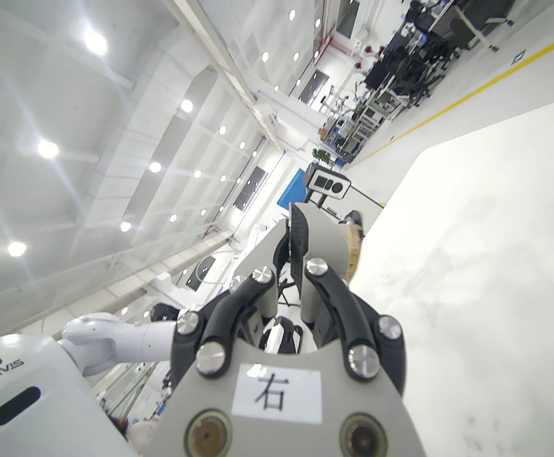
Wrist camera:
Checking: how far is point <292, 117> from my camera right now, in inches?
It's about 204.5 inches away.
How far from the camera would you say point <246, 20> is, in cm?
Point <246, 20> sits about 354.3 centimetres away.
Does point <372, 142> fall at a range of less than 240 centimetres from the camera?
no
